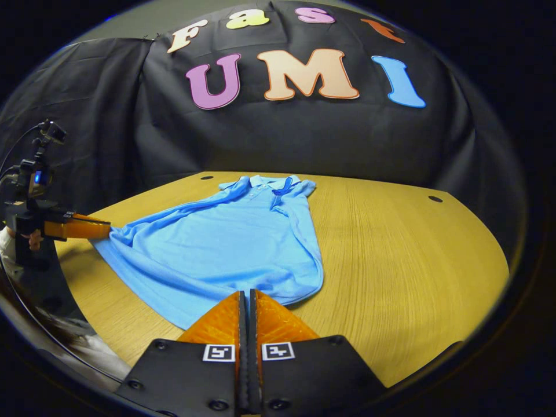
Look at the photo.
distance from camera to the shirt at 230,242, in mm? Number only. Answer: 271
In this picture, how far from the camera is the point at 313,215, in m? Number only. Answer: 0.355
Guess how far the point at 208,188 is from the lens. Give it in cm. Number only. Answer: 55.0
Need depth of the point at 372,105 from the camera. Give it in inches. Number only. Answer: 20.6
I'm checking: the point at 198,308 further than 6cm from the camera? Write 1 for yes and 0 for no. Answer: 1
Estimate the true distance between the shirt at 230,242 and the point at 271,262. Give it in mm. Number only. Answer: 80
